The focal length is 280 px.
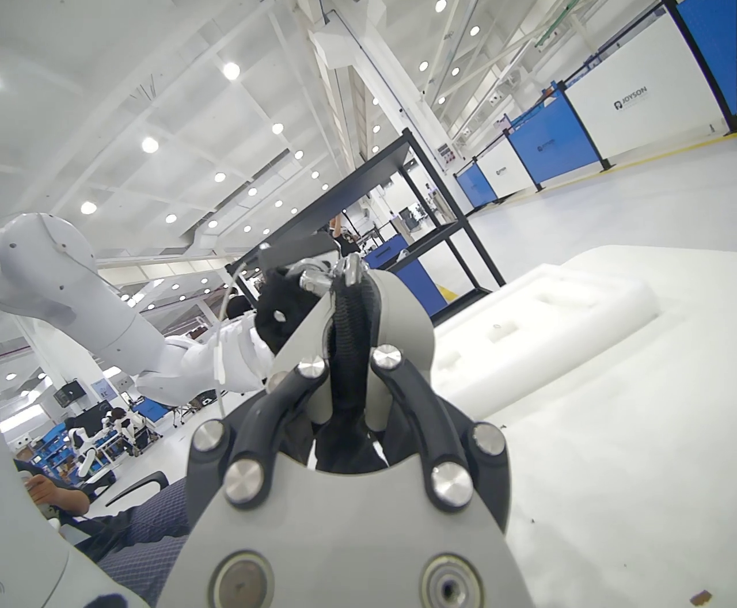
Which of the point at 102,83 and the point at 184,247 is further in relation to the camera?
the point at 184,247

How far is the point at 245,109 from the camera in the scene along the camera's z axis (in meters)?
4.574

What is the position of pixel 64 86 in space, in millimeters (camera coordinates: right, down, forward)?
(-3298, -2361, 2859)

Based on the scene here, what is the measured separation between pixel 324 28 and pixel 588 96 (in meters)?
3.322

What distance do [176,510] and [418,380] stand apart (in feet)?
3.352

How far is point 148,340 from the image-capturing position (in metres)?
0.428

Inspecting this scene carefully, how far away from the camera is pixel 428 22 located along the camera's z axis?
431.9 centimetres

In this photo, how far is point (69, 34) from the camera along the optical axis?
2.462 metres

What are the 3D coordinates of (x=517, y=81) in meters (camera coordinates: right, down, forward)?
(3.161, -4.004, 4.907)

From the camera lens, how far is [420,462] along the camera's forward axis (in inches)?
2.50

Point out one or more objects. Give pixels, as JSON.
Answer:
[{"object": "black rack", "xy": [403, 189]}]

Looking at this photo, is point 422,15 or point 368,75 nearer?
point 368,75

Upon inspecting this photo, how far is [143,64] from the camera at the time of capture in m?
3.142

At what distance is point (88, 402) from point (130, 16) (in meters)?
5.229

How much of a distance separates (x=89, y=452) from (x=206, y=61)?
17.987 feet

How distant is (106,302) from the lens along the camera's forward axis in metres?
0.394

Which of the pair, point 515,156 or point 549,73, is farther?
point 549,73

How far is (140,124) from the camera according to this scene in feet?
12.223
